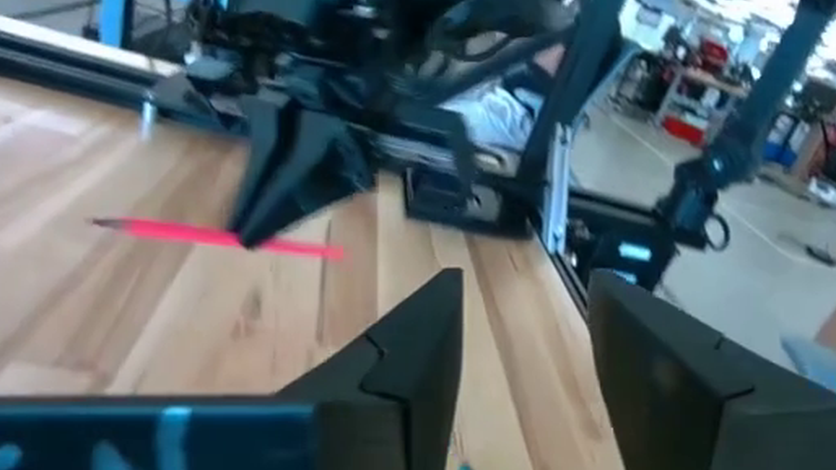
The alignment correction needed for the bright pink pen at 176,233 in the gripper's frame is 24 cm to the left and 9 cm down.
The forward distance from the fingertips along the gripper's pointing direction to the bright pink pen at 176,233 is 25 cm.
